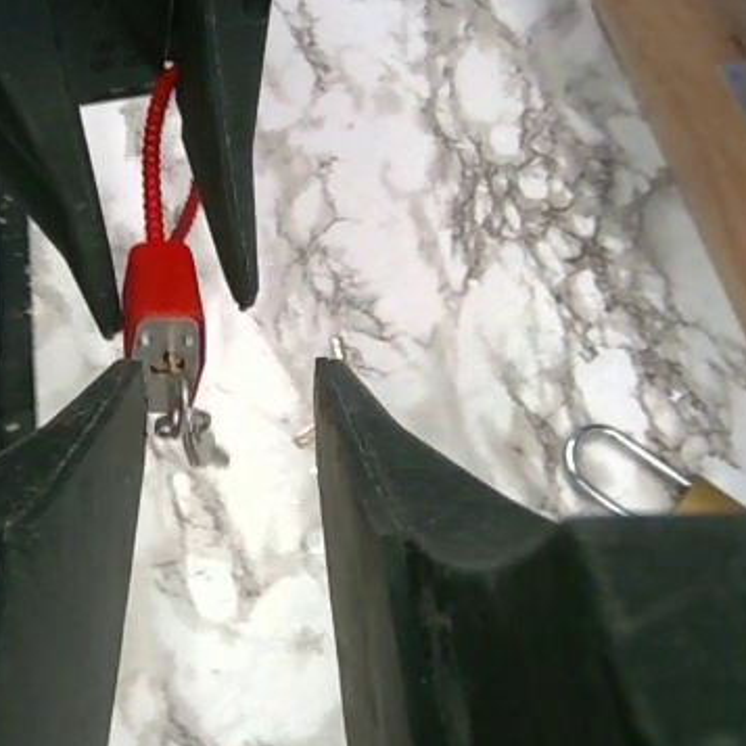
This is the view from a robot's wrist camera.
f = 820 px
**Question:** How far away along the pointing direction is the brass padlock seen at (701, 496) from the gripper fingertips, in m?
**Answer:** approximately 0.121 m

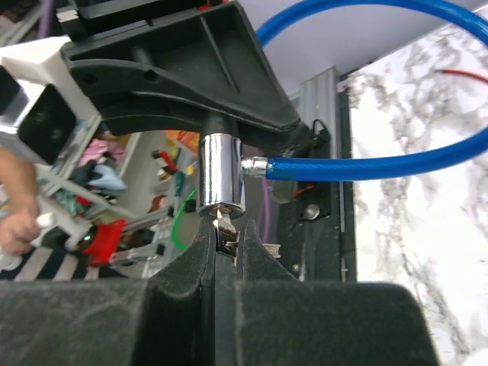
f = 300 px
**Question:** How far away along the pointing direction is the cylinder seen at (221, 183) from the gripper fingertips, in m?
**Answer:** approximately 0.008 m

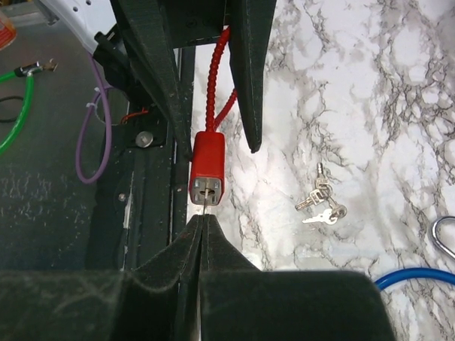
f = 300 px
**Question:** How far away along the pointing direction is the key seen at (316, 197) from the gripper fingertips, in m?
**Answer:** approximately 0.161 m

